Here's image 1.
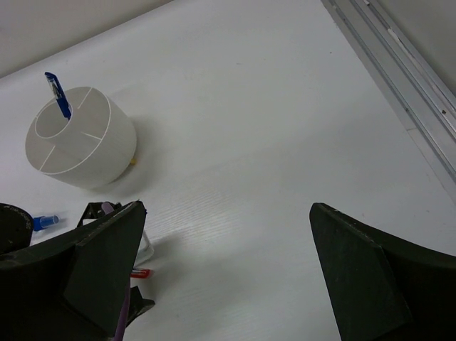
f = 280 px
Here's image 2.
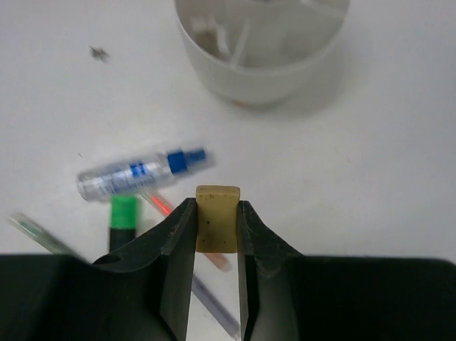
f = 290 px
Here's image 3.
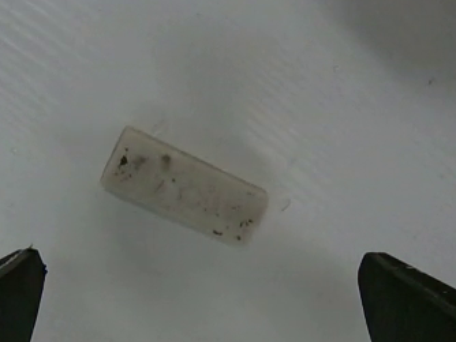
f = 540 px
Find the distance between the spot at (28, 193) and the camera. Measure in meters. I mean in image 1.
The camera sees the spot at (28, 193) at a depth of 0.502 m.
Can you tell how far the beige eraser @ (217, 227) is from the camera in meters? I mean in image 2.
The depth of the beige eraser @ (217, 227) is 0.144 m.
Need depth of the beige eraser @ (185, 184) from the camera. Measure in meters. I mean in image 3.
Relative to the camera, the beige eraser @ (185, 184) sits at a depth of 0.179 m.
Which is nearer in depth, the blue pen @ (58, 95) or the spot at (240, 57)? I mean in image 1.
Checking the blue pen @ (58, 95) against the spot at (240, 57), the one with less depth is the blue pen @ (58, 95).
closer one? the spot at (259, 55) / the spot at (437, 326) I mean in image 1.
Of the spot at (259, 55) and the spot at (437, 326), the shallower in depth is the spot at (437, 326).
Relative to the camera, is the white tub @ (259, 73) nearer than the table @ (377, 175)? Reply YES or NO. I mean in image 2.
YES.
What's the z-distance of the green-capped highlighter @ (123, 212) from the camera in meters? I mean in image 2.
The z-distance from the camera to the green-capped highlighter @ (123, 212) is 0.286 m.
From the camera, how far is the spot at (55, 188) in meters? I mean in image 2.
Measured from the camera, the spot at (55, 188) is 0.304 m away.
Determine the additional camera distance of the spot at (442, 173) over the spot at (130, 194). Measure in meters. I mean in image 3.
The distance from the camera to the spot at (442, 173) minus the distance to the spot at (130, 194) comes out to 0.033 m.
